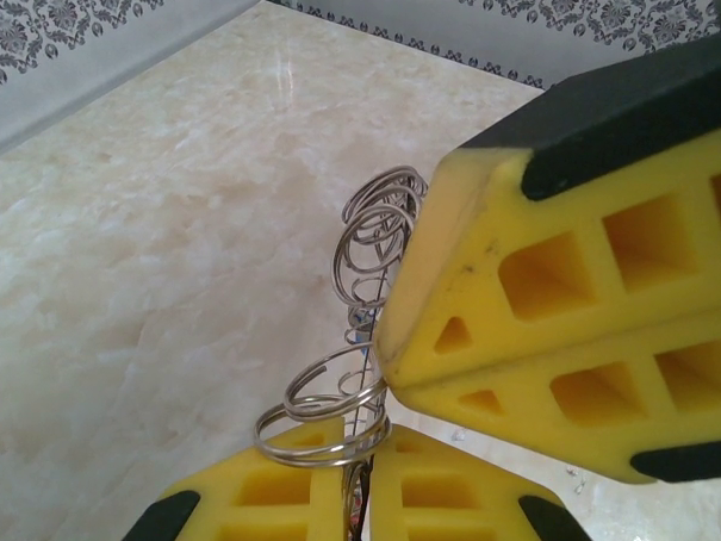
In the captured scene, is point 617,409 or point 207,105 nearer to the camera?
point 617,409

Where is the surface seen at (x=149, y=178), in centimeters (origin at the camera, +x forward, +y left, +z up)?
(43.7, 19.8, 8.7)

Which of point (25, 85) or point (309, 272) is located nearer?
point (309, 272)

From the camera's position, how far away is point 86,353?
324 mm

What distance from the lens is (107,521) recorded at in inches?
10.29

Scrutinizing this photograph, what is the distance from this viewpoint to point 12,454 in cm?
28.1

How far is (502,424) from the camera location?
68 millimetres

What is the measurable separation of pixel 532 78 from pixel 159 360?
0.58 metres

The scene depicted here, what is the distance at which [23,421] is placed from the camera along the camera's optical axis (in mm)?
293

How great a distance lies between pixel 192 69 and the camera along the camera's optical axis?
1.818ft

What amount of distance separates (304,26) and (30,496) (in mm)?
602

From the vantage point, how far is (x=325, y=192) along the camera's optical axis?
43.6cm

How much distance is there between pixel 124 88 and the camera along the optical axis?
1.717 ft

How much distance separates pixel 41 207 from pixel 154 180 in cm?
9.7

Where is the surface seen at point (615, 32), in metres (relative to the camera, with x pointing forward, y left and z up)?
(0.551, -0.301, 0.281)

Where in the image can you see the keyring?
(371, 240)

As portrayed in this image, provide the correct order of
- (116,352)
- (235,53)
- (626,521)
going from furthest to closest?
(235,53) > (116,352) > (626,521)

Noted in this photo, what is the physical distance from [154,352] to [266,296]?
8.9cm
